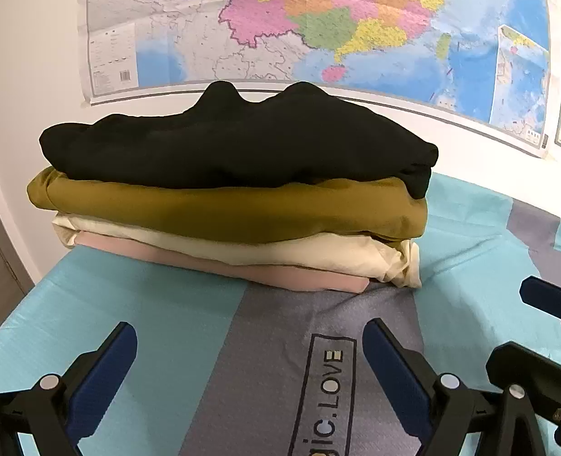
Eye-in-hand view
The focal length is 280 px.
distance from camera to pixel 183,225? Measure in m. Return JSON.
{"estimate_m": 0.220}

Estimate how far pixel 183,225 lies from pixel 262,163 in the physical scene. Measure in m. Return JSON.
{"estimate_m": 0.082}

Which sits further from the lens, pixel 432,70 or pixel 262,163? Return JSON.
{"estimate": "pixel 432,70"}

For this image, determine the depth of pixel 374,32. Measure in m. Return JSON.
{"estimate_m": 0.332}

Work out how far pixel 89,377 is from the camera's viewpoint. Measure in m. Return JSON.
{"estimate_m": 0.060}

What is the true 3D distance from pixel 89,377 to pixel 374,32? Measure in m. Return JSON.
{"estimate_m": 0.481}

